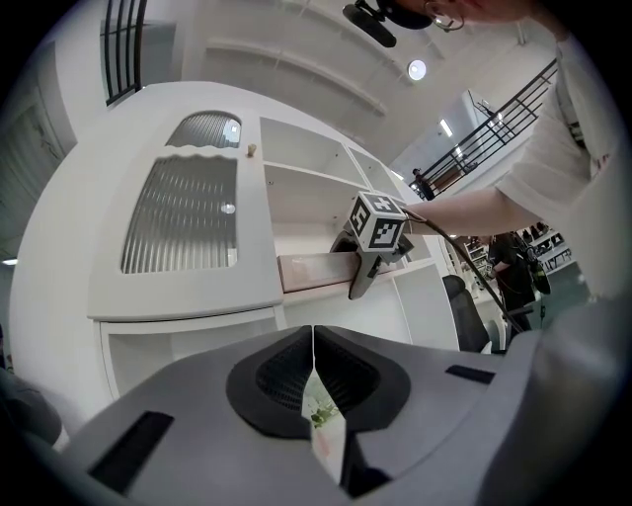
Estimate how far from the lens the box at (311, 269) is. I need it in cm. 24.7
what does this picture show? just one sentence a gripper's-eye view of a white cabinet with open shelves, where a person's arm reaches in beside a device topped with a black-and-white patterned cube.
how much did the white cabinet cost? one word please unknown
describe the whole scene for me a wide fisheye view shows a white cabinet with a ribbed glass door and open shelves, with a gripper's grey body and black jaws in the foreground. a person in a white top reaches in from the right, near a device with a black-and-white marker cube on it that's by a flat pinkish-brown object at the shelves. behind them there's a bright room with black railings, a white ceiling and someone in dark clothes.
